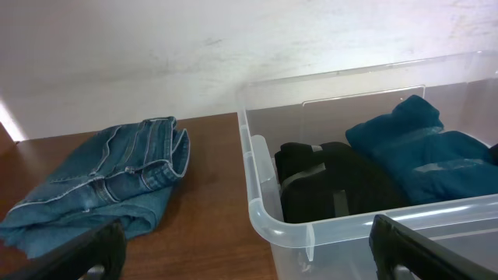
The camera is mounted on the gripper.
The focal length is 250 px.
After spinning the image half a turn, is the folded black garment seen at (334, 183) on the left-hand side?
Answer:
Yes
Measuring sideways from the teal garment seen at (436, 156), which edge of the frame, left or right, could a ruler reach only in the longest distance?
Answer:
Left
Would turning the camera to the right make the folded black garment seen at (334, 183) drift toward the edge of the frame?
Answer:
No
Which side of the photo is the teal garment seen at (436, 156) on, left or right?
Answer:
Right
